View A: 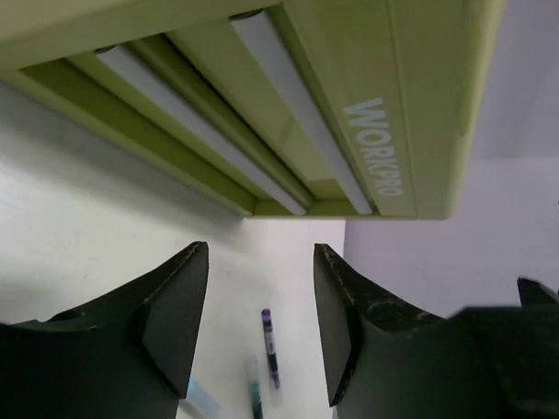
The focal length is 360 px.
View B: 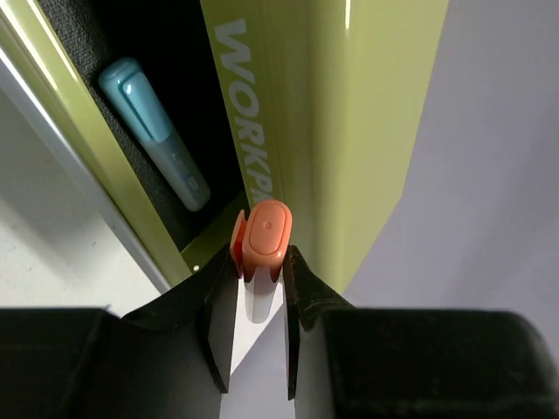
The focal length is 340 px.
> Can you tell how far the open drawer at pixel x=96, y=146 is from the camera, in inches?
5.0 inches
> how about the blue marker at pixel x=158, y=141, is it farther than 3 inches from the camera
yes
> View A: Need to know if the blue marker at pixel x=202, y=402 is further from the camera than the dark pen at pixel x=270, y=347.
no
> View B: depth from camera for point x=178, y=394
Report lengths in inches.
2.6 inches
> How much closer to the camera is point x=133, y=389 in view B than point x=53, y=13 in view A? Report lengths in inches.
3.1 inches
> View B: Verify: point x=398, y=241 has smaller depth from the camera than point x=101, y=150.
no
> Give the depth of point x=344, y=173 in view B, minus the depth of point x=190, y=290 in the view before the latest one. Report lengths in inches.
2.1 inches
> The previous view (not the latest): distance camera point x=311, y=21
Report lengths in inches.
4.7 inches
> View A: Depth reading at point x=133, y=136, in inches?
8.8 inches
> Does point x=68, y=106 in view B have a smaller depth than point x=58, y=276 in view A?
yes
